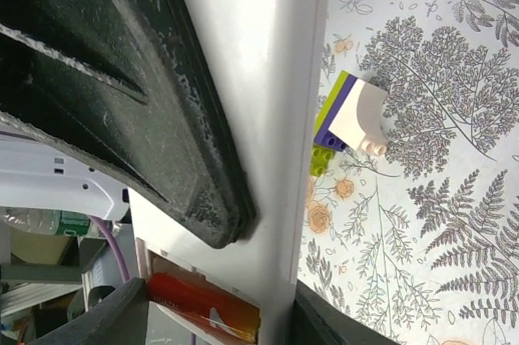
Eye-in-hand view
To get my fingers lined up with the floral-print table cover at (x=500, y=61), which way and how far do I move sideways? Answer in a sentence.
The lateral move that lines the hand up with the floral-print table cover at (x=500, y=61) is 0.196 m right.
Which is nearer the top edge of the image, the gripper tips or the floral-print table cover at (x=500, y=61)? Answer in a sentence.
The floral-print table cover at (x=500, y=61) is closer to the top edge than the gripper tips.
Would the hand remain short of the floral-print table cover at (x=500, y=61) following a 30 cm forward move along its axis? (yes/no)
No.
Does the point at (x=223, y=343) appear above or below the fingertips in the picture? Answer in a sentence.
The point at (x=223, y=343) appears below the fingertips in the picture.
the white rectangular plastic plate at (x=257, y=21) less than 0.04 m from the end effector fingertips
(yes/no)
No.
